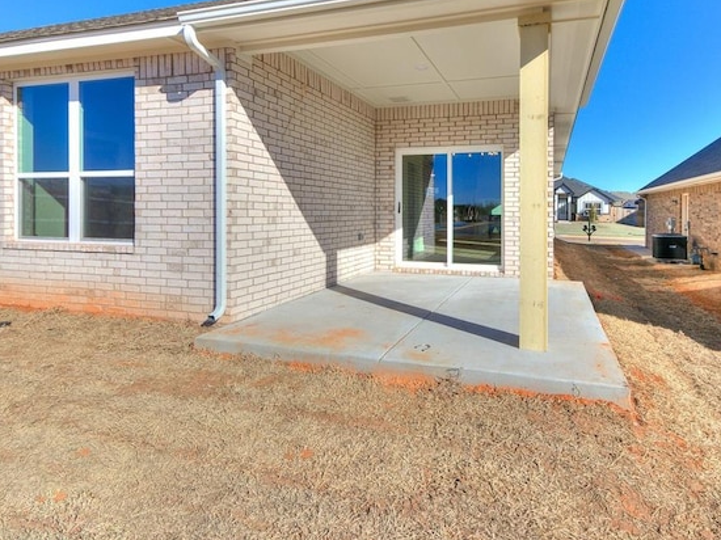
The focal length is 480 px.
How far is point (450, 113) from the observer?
27.5ft

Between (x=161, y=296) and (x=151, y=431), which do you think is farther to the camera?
(x=161, y=296)

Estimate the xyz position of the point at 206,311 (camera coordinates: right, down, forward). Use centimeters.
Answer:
(-169, 45, 529)

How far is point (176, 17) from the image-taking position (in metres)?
4.74

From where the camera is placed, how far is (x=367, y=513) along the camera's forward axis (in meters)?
2.25

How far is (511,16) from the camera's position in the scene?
4021mm

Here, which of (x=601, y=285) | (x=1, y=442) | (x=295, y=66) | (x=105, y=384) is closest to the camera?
(x=1, y=442)

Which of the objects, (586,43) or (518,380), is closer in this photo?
(518,380)

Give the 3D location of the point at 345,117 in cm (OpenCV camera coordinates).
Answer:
(-24, -246, 770)

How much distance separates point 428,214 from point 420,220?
0.65ft

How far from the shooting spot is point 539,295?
3964mm

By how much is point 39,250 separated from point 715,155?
60.7 feet

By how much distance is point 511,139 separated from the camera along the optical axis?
8.12 meters

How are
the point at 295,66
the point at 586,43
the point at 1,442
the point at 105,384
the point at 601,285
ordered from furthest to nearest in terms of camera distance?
the point at 601,285, the point at 295,66, the point at 586,43, the point at 105,384, the point at 1,442

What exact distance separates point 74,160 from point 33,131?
2.86 ft

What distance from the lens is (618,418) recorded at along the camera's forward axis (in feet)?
10.0

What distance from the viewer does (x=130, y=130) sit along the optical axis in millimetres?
5596

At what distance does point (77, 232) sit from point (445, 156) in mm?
5871

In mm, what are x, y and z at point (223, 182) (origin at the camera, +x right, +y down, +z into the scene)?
(-1443, -920, 5045)

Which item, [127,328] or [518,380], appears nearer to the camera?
[518,380]

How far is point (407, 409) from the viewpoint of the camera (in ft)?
10.9

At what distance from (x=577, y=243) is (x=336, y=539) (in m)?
25.9

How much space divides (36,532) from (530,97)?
4083 millimetres
